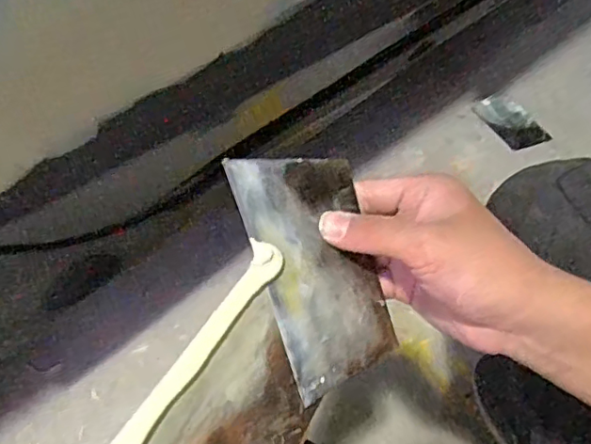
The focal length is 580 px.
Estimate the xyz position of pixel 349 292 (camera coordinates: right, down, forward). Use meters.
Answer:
(0.031, 0.041, 0.338)

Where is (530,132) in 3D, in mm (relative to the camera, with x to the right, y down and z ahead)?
(395, -151, 981)

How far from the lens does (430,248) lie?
29.7 cm

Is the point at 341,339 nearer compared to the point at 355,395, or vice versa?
the point at 341,339

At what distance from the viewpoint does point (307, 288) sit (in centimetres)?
32.1

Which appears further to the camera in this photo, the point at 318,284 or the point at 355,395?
the point at 355,395

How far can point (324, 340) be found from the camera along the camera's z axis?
324 millimetres

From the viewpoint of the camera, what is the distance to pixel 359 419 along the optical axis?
75.9cm

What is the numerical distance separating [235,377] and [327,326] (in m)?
0.069

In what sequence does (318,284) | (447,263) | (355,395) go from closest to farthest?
(447,263) < (318,284) < (355,395)

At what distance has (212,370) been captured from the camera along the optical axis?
0.268 metres

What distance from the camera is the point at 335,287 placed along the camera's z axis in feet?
1.088

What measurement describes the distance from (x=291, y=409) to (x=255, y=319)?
2.07 inches

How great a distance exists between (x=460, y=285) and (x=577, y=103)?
82.1 centimetres

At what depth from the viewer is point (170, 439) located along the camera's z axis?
24.5cm

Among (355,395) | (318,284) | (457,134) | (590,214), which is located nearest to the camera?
(318,284)

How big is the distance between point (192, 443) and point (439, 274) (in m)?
0.143

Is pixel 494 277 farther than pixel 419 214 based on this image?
No

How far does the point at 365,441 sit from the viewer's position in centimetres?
74.9

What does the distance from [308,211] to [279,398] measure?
101mm

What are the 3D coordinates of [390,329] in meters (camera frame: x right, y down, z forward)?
(0.057, 0.065, 0.350)

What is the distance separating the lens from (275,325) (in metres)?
0.305

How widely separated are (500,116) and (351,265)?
0.746 metres
